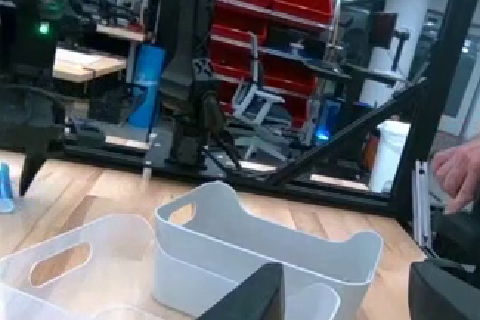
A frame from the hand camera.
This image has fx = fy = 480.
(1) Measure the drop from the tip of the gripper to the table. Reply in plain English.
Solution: The drop is 19.7 cm.
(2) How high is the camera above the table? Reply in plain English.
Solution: The camera is at 24.8 cm.
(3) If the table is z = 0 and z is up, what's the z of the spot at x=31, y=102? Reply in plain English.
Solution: It's 12.4 cm up.
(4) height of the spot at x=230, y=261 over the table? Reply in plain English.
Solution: Its height is 7.1 cm.
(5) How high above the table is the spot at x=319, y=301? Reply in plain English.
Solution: It's 6.9 cm up.
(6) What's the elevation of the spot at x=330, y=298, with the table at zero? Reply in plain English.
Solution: It's 7.6 cm up.
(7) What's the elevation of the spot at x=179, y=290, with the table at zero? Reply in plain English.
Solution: It's 2.7 cm up.
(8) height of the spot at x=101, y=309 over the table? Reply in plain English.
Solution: Its height is 0.0 cm.
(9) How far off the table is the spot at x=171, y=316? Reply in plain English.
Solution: It's 0.0 cm up.
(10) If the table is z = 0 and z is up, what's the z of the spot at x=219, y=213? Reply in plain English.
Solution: It's 5.4 cm up.
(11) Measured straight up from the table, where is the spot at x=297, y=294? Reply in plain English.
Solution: It's 6.5 cm up.
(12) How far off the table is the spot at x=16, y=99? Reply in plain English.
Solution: Its height is 12.6 cm.
